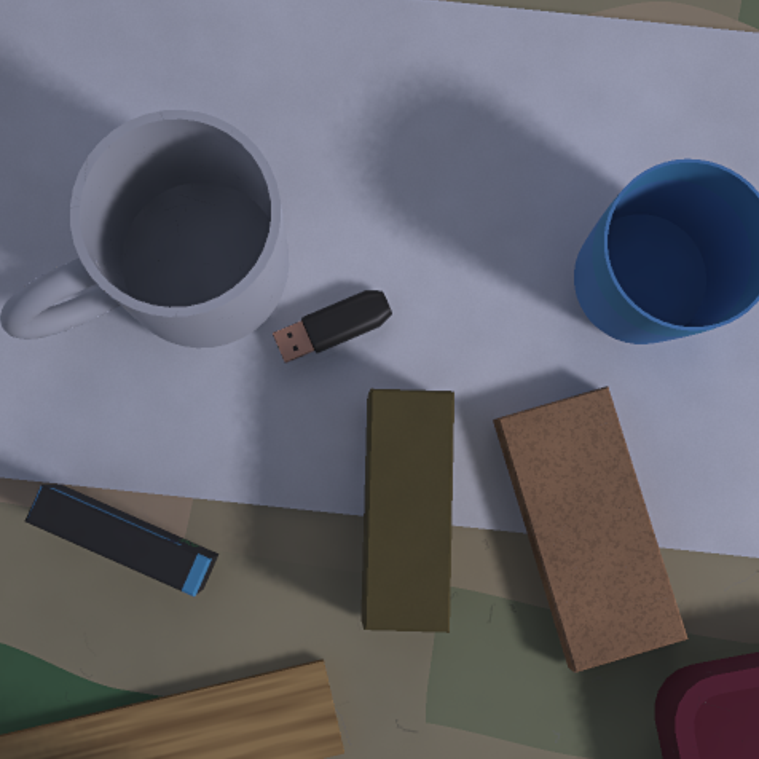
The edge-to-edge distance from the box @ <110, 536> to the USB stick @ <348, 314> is 7.4 centimetres.
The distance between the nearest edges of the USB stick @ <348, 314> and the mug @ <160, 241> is 0.6 centimetres.
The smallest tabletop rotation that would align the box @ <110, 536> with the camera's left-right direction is 23 degrees.
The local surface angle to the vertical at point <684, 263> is 90 degrees.
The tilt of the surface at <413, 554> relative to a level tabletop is 0 degrees.
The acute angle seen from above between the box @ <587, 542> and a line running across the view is 74 degrees.
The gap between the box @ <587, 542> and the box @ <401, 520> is 1.8 centimetres.
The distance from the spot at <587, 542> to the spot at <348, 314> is 11.9 centimetres.
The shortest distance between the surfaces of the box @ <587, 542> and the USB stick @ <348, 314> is 5.4 centimetres.
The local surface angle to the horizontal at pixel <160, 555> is 0 degrees.
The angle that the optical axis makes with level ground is 84 degrees.
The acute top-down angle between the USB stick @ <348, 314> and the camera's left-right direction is 23 degrees.
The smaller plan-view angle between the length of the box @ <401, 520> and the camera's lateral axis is 88 degrees.
